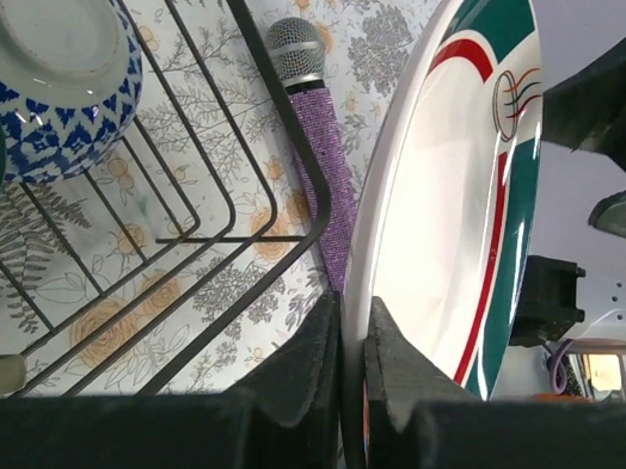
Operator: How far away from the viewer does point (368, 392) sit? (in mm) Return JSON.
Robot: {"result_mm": 81}
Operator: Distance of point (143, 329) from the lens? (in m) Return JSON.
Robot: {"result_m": 0.319}
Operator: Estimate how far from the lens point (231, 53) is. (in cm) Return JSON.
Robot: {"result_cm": 40.3}
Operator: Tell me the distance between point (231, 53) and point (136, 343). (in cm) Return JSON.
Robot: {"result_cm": 22.6}
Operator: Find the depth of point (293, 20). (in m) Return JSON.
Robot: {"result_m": 0.402}
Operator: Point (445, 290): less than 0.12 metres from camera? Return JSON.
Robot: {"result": false}
